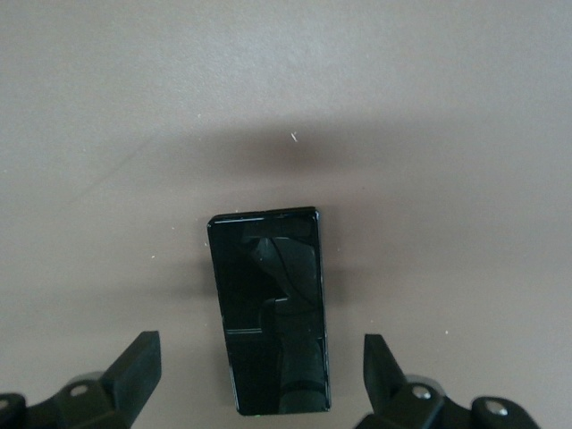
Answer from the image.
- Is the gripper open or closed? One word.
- Open
- Camera distance of the surface at (249, 268)?
- 8.8 in
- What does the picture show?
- A black phone lies on a plain, light greyish surface, with the two dark fingers of a gripper at the bottom of the view.
- Tell me the distance from the viewpoint to the surface at (45, 39).
- 7.6 in
- Estimate the camera's range to the surface at (186, 197).
- 8.7 in
- Between the surface at (492, 399) and the phone @ (270, 308), which is further from where the shot was taken?
- the phone @ (270, 308)
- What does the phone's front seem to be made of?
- It seems to be made of glossy glass.
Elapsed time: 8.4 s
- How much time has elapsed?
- 8.4 seconds
